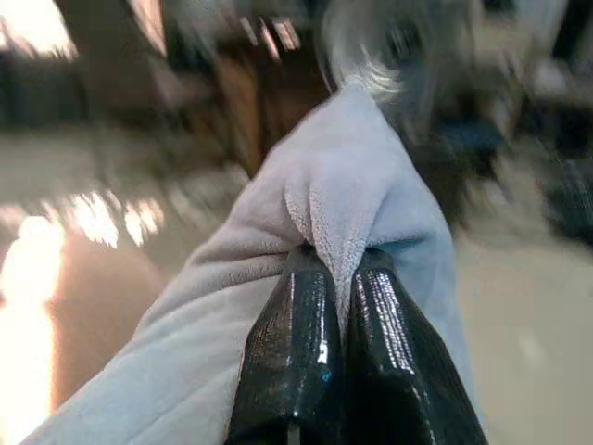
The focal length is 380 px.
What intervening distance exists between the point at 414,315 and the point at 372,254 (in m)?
0.02

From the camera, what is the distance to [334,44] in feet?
3.31

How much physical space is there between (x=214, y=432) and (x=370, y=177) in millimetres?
69

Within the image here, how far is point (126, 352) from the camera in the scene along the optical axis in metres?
0.11

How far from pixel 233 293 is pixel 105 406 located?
1.64 inches

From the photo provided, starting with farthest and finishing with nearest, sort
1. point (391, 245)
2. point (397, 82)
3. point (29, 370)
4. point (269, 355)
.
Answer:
point (397, 82), point (29, 370), point (391, 245), point (269, 355)

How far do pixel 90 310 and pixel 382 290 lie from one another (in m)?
0.44

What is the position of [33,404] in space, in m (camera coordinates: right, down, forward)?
(-0.215, 0.147, 0.307)

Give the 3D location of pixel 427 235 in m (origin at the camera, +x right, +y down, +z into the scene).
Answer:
(0.037, 0.004, 0.109)

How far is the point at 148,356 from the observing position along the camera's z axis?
0.10 meters

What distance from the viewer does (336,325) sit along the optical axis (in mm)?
66

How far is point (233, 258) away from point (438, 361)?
74mm

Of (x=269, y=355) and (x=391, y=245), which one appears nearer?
(x=269, y=355)

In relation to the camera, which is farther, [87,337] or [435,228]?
[87,337]

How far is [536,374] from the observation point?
2.825 ft

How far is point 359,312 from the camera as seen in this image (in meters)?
0.07

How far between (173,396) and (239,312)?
0.087 feet

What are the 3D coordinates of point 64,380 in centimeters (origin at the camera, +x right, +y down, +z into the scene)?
(-20.5, 13.8, 33.0)

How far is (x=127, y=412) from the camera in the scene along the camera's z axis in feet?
0.27

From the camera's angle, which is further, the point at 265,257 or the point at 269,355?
the point at 265,257

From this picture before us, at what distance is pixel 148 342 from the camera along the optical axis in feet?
0.35

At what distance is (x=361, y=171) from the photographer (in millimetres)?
102

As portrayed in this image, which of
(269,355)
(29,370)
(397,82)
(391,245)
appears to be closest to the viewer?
(269,355)
